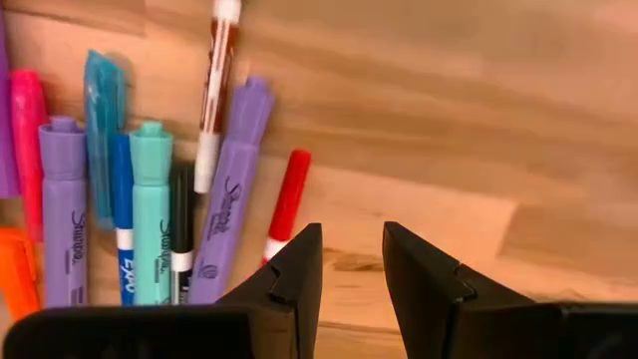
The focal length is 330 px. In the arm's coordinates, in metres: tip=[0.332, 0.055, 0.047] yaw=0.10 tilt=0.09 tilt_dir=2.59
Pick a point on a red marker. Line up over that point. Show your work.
Red marker: at (287, 203)
Spot straight below the gripper: (355, 181)
Error right in the image ≈ -0.033 m
Error up in the image ≈ -0.010 m
Image right, in the arm's axes = (cos(yaw), sin(yaw)) = (cos(0.10), sin(0.10)) = (0.995, 0.100)
Image up, in the arm's axes = (-sin(yaw), cos(yaw)) = (-0.100, 0.995)
Move = error right × image right + error up × image up = -0.033 × (0.995, 0.100) + (-0.010) × (-0.100, 0.995) = (-0.032, -0.013) m
New position = tip + move = (0.332, 0.055) + (-0.032, -0.013) = (0.300, 0.042) m
Distance to move = √((-0.032)² + (-0.013)²) = 0.035 m
Lined up to begin with (within 0.02 m)? 0.035 ≥ 0.02, so no
